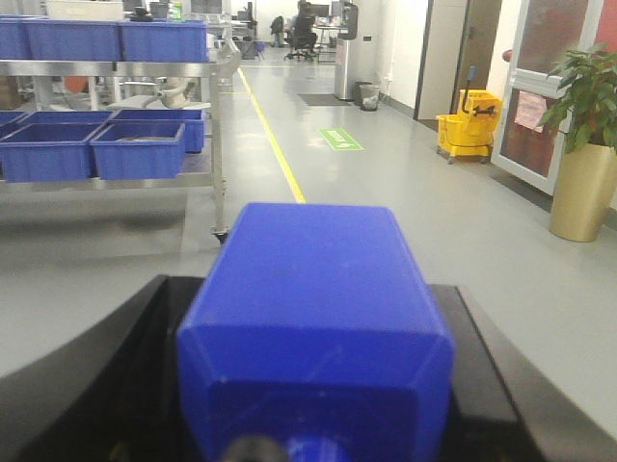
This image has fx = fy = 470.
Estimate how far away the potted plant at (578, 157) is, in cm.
227.2
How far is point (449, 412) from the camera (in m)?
0.07
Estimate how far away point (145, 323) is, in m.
0.09
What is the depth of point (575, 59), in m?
2.29
